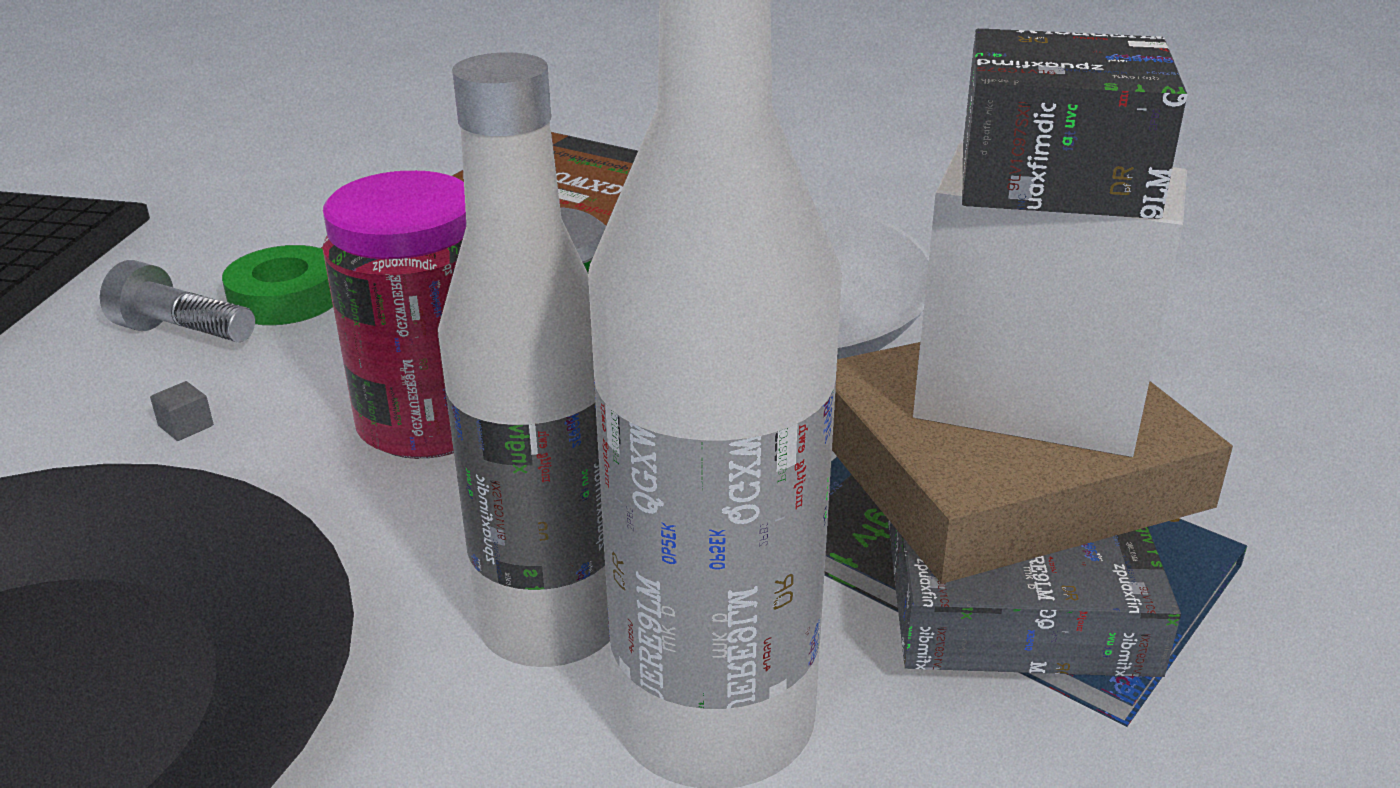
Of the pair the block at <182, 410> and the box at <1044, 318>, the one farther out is the block.
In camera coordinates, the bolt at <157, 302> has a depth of 71.0 cm.
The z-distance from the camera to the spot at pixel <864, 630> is 52.3 cm.
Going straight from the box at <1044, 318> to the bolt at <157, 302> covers 48.7 cm.
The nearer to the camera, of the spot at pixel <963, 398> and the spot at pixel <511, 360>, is the spot at pixel <511, 360>.
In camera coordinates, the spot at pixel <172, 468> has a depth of 57.8 cm.
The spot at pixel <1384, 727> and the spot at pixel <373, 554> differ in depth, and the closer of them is the spot at pixel <1384, 727>.
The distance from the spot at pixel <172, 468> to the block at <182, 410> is 6.3 cm.
